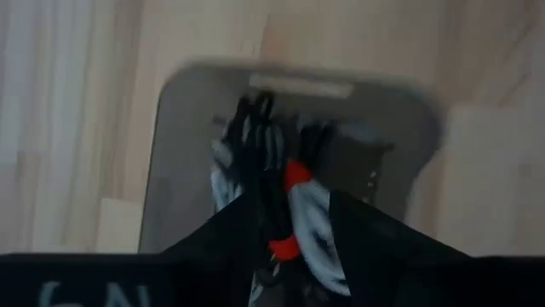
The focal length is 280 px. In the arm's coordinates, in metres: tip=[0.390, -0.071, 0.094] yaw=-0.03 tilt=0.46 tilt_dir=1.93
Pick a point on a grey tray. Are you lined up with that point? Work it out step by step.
Grey tray: pixel (170, 170)
Where the gripper would land: (309, 195)
Offset right in the picture ≈ -0.105 m
Offset up in the picture ≈ 0.016 m
Picture right, in the arm's axes = (cos(yaw), sin(yaw)) = (cos(-0.03), sin(-0.03)) = (1.000, -0.030)
Picture up, in the arm's axes = (-sin(yaw), cos(yaw)) = (0.030, 1.000)
Move = offset right * picture right + offset up * picture up = -0.105 * (1.000, -0.030) + 0.016 * (0.030, 1.000) = (-0.105, 0.019) m
New position = tip + move = (0.390, -0.071) + (-0.105, 0.019) = (0.285, -0.052) m
Length of the move = sqrt((-0.105)^2 + 0.019^2) = 0.107 m
Lined up (within 0.02 m)? 0.107 >= 0.02, so no
